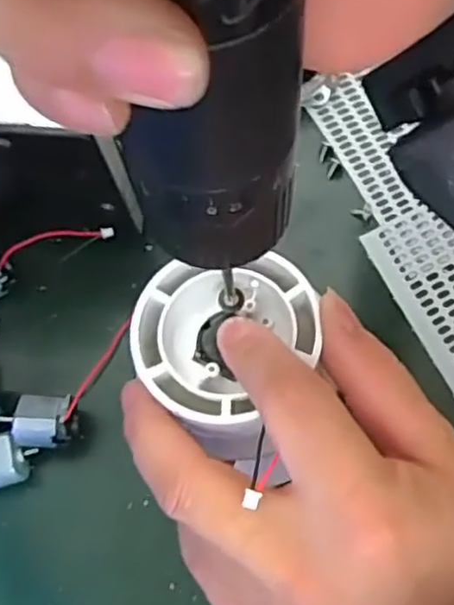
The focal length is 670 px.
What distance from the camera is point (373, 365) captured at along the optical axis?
0.599 feet

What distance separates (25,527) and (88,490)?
0.086 ft

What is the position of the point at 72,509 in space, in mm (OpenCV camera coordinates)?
(-59, 81, 261)

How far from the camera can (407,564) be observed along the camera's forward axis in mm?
151

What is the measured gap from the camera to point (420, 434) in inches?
7.03

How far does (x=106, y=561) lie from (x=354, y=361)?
0.13 m

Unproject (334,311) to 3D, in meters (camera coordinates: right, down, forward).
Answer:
(0.030, 0.003, 0.185)

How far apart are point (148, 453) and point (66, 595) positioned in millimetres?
104

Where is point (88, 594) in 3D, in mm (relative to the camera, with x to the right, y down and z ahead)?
(-51, 108, 245)

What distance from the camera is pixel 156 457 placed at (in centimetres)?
17.5

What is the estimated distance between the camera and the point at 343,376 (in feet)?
0.60

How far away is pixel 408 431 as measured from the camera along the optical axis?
0.18 m

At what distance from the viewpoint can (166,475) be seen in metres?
0.17

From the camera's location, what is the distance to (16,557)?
253 mm

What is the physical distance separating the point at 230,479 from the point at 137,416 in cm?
3.4

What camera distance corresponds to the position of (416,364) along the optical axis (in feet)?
0.87

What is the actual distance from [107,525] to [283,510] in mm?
118
